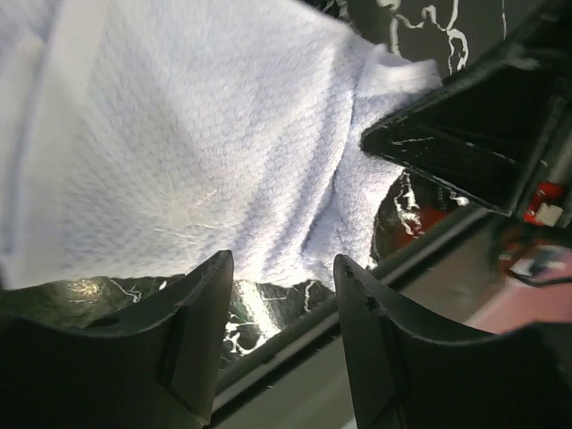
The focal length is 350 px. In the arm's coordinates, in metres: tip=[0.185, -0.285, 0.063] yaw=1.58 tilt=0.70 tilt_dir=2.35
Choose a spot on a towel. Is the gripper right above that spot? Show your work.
Towel: at (175, 131)
Going straight down, the gripper lands at: (234, 220)
Gap right in the picture ~ -0.027 m
Gap up in the picture ~ 0.049 m
Picture right, in the arm's axes = (cos(yaw), sin(yaw)) = (cos(1.58), sin(1.58)) = (-0.009, 1.000)
Picture up, in the arm's axes = (-sin(yaw), cos(yaw)) = (-1.000, -0.009)
Move = gap right * picture right + gap up * picture up = -0.027 * (-0.009, 1.000) + 0.049 * (-1.000, -0.009) = (-0.049, -0.027) m
New position = tip + move = (0.185, -0.285) + (-0.049, -0.027) = (0.136, -0.312) m
Length of the move = sqrt((-0.049)**2 + (-0.027)**2) = 0.056 m
Lined up (within 0.02 m)? 0.056 >= 0.02, so no
